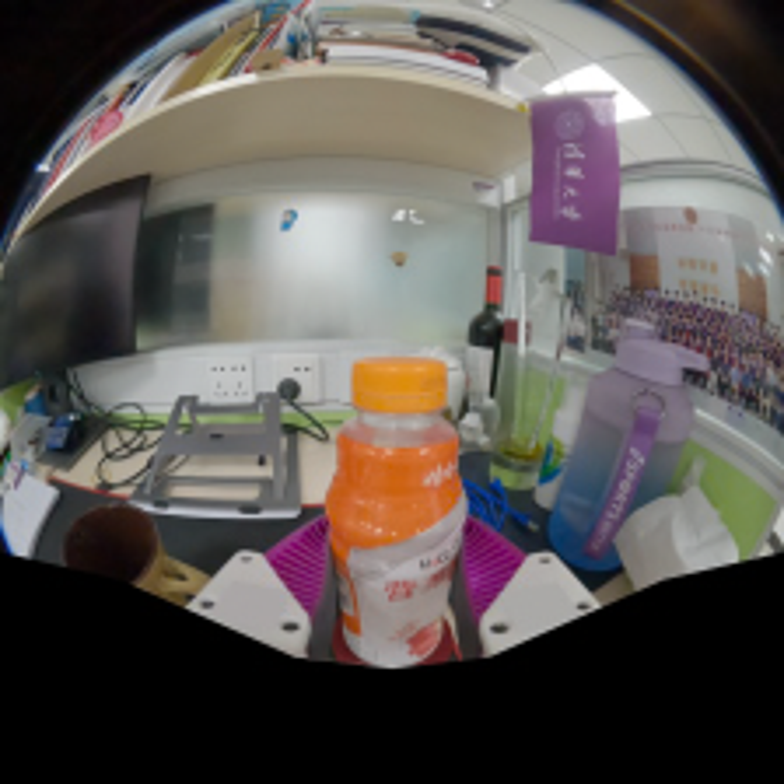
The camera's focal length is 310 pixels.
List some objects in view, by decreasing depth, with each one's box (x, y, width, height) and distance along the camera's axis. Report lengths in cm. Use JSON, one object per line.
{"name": "wine bottle", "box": [469, 266, 35, 130], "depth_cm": 47.1}
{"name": "black power plug", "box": [276, 378, 25, 24], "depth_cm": 45.8}
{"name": "gray laptop stand", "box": [130, 392, 171, 126], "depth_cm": 30.7}
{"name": "purple blue water bottle", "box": [550, 329, 157, 241], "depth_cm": 15.3}

